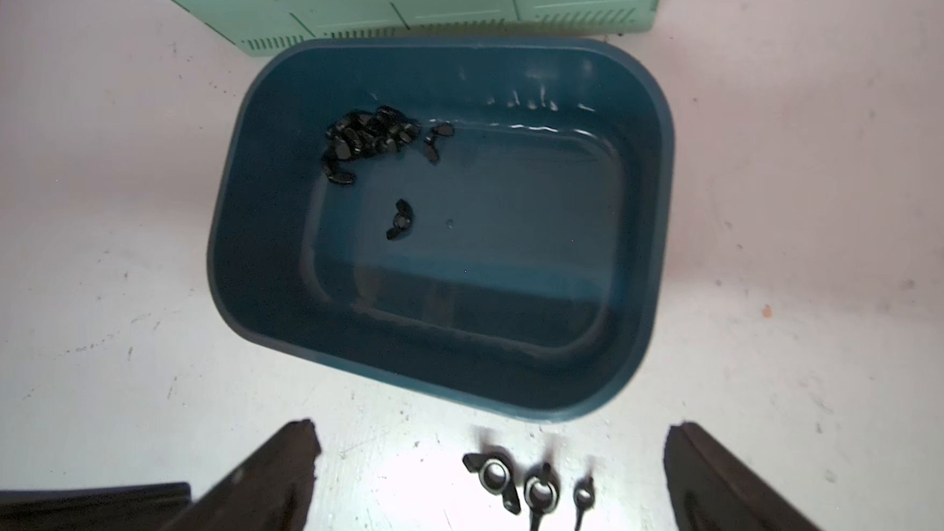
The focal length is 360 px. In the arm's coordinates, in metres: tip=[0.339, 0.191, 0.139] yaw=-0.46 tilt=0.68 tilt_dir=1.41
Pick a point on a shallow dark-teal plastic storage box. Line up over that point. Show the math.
Shallow dark-teal plastic storage box: at (662, 158)
Spot straight below the gripper: (547, 374)
Gap right in the image: about 0.057 m
Gap up in the image: about 0.094 m
Image right, in the arm's axes = (cos(yaw), sin(yaw)) = (cos(-0.46), sin(-0.46)) = (0.896, -0.444)
Image up, in the arm's axes = (-sin(yaw), cos(yaw)) = (0.444, 0.896)
Move = gap right * image right + gap up * image up = 0.057 * (0.896, -0.444) + 0.094 * (0.444, 0.896) = (0.093, 0.059) m
New position = tip + move = (0.339, 0.191) + (0.093, 0.059) = (0.432, 0.250) m
Distance to move = sqrt(0.093^2 + 0.059^2) = 0.110 m
Already lined up (within 0.02 m)? 0.110 >= 0.02, so no
